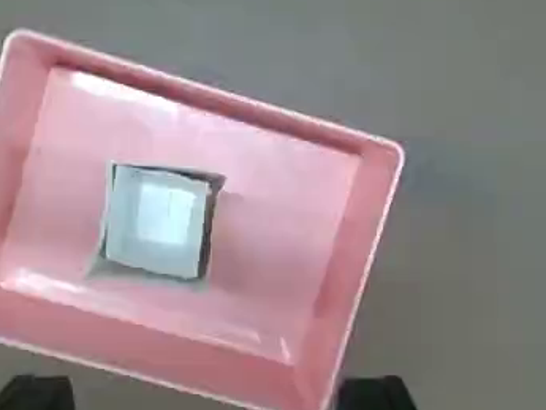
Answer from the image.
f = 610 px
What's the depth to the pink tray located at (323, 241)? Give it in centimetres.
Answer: 59.0
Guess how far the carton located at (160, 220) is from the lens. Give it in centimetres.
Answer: 43.3
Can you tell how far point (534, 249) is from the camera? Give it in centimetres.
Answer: 61.1
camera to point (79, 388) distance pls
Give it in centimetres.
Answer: 58.5
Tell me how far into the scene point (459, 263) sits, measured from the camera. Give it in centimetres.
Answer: 60.6
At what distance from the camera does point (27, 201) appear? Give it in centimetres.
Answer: 56.1
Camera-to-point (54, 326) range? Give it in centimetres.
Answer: 52.0
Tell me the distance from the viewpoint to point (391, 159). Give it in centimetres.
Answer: 50.1
